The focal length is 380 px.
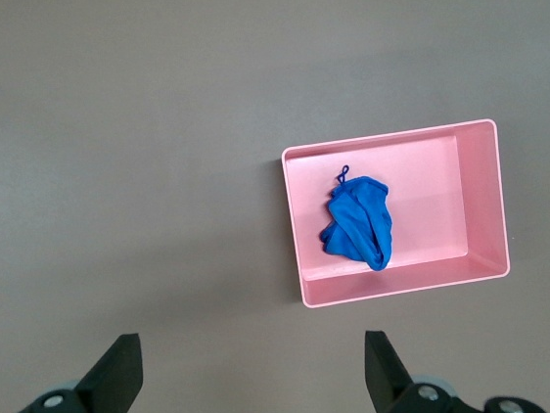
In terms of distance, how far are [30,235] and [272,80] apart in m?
0.486

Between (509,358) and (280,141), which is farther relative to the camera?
(509,358)

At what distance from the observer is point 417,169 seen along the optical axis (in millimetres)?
645

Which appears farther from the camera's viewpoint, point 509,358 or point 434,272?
point 509,358

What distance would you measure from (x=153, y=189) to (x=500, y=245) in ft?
1.850

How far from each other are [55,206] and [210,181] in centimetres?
26.7

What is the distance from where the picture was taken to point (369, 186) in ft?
2.041

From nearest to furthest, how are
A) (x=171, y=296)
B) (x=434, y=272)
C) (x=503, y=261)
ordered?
(x=503, y=261) → (x=434, y=272) → (x=171, y=296)

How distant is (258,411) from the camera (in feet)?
2.243

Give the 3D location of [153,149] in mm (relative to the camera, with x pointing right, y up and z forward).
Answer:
(-204, 96, 634)

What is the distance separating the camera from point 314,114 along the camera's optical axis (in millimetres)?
634

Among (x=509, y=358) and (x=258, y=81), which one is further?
(x=509, y=358)

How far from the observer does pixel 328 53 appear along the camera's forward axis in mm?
625

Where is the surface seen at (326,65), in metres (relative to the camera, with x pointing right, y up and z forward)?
(0.086, 0.236, 0.627)

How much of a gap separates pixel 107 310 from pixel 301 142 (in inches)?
17.50

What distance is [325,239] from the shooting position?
64.9 cm

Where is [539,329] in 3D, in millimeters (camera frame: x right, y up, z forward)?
(481, -223, 680)

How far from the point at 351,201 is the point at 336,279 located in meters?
0.139

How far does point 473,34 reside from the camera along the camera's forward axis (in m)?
0.627

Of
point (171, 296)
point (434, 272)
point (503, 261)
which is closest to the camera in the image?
point (503, 261)

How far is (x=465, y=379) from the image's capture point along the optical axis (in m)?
0.687

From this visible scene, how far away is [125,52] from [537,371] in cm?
91.9

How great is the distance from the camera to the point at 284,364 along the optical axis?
676 mm
